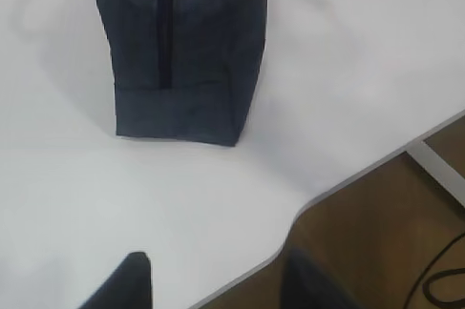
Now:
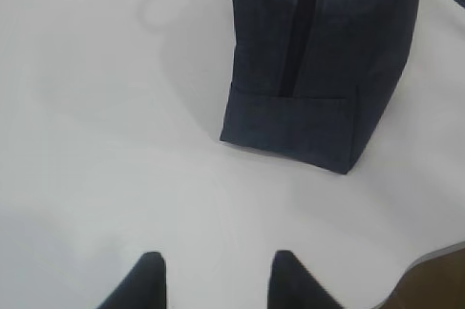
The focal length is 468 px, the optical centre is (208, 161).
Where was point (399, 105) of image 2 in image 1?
[269, 76]
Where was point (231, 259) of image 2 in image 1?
[147, 242]
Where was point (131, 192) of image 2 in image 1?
[40, 201]
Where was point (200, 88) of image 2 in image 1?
[88, 89]
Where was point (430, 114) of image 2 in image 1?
[294, 80]
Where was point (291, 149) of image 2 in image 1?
[182, 132]
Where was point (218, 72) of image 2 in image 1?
[102, 70]
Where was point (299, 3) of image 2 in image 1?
[158, 6]
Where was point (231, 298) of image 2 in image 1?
[153, 276]
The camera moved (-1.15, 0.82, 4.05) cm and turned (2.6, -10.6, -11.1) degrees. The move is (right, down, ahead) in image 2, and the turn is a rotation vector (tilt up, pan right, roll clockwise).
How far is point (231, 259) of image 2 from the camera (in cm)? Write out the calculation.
Match in image 1: (147, 242)
Lens distortion: small
With the camera's turn undone = (147, 242) rotated by (-2.6, 10.6, 11.1) degrees = (217, 258)
Shift in x = 217 - 231 = -14 px
Pixels from centre = 217 - 208 = 9 px
Depth = (focal length · move right - pixels from centre · move ahead) / shift = (468 · (-1.15) - 9 · 4.05) / (-14) = (-538.2 - 36.45) / (-14) = -574.65 / (-14) = 41.0 cm
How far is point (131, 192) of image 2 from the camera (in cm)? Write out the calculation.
Match in image 1: (40, 201)
Lens distortion: small
With the camera's turn undone = (40, 201) rotated by (-2.6, 10.6, 11.1) degrees = (126, 196)
Shift in x = 126 - 131 = -5 px, too small to triangulate
Depth ≈ 45.0 cm
